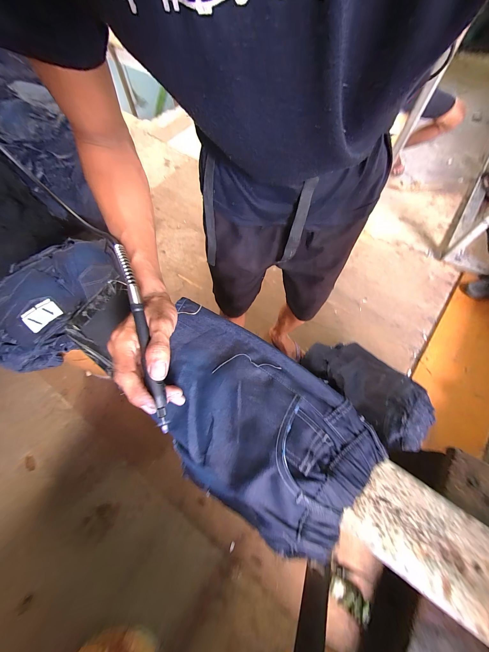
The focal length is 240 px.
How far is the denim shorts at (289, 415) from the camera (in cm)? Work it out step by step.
Edges: (176, 307), (385, 454)
True span ≈ 32.2 cm
Apparent span = √((385 - 176)² + (454 - 307)²) = 256 px
Distance = focal length · true span / apparent span = 240 · 32.2 / 256 = 30.2 cm
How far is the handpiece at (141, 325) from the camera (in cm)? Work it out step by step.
Edges: (117, 242), (167, 433)
True span ≈ 23.2 cm
Apparent span = √((167 - 117)² + (433 - 242)²) = 197 px
Distance = focal length · true span / apparent span = 240 · 23.2 / 197 = 28.3 cm
